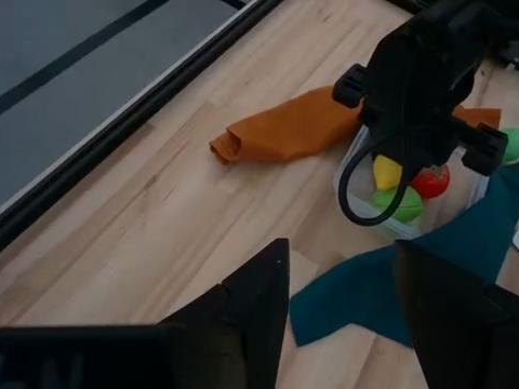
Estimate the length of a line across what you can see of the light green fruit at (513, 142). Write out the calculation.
Actual size ≈ 5.0 cm
Endpoints: (513, 127), (515, 160)
Size in the image = √((515 − 513)² + (160 − 127)²) = 33 px
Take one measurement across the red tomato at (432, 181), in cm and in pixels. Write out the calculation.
Actual size ≈ 5.2 cm
Endpoints: (420, 194), (447, 167)
Size in the image = √((447 − 420)² + (194 − 167)²) = 38 px
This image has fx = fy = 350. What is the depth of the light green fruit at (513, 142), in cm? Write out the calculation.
Distance from the camera = focal length × actual size ÷ size in the image = 350 × 5.0 ÷ 33 = 53.0 cm
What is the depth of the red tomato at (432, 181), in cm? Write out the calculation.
Distance from the camera = focal length × actual size ÷ size in the image = 350 × 5.2 ÷ 38 = 47.9 cm
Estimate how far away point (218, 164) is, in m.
0.458
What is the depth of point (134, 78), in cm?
160.6
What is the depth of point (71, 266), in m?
0.370
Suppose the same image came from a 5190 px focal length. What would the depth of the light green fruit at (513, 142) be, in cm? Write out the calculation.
Distance from the camera = focal length × actual size ÷ size in the image = 5190 × 5.0 ÷ 33 = 786.4 cm
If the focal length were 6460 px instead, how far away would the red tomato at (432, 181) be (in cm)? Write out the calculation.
Distance from the camera = focal length × actual size ÷ size in the image = 6460 × 5.2 ÷ 38 = 884.0 cm
